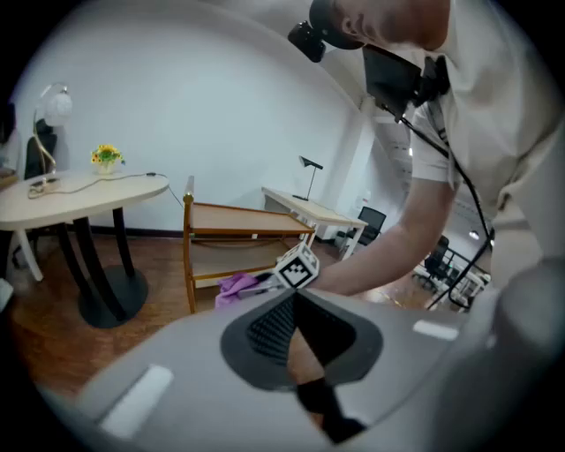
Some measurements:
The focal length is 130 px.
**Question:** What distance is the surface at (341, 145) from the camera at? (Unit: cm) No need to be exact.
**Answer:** 203 cm

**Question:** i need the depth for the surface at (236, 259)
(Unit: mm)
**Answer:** 626 mm

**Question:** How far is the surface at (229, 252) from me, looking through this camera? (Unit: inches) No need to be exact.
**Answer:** 26 in

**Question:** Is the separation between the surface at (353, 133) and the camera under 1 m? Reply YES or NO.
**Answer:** NO

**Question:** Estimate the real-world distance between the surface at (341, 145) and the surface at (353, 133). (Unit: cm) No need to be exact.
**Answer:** 33 cm

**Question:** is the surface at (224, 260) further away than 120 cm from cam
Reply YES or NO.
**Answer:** NO

